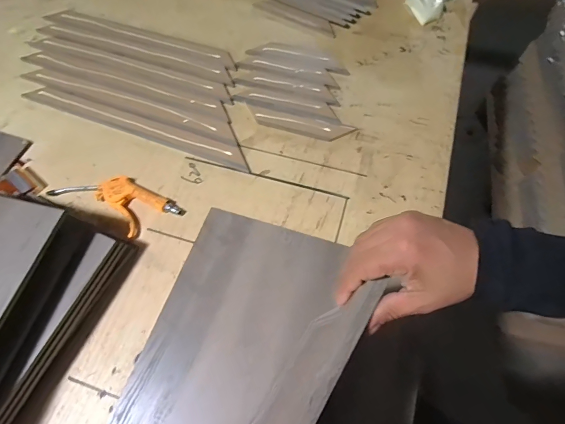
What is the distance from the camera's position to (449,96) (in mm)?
666

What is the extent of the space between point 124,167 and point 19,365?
13.38 inches

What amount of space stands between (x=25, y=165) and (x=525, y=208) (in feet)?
4.68

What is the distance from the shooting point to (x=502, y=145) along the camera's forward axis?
1.37 meters

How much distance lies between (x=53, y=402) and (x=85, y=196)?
326 millimetres

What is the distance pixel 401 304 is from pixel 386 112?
0.48m

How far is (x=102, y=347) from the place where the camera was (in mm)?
488

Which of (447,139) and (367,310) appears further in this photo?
(447,139)

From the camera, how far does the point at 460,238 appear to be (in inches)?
10.12

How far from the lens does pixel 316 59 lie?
2.317 feet

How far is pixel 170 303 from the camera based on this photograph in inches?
19.84

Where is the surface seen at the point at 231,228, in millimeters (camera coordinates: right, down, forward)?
(-85, 28, 556)

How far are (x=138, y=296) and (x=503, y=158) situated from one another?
1.42 meters

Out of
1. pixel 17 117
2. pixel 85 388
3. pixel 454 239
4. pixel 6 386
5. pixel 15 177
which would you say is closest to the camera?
pixel 454 239

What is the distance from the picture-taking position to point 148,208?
0.58 m

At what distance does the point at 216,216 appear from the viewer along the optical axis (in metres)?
0.57

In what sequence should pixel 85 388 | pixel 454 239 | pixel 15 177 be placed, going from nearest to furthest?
pixel 454 239
pixel 85 388
pixel 15 177

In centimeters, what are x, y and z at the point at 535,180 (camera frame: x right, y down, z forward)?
(85.1, -10.5, 113.1)

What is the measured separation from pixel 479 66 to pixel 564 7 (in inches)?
23.90

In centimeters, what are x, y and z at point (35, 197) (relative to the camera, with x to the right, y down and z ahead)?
(-43.4, -2.5, 59.2)

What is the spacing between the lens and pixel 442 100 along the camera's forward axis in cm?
66.5

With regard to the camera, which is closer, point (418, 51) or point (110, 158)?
point (110, 158)
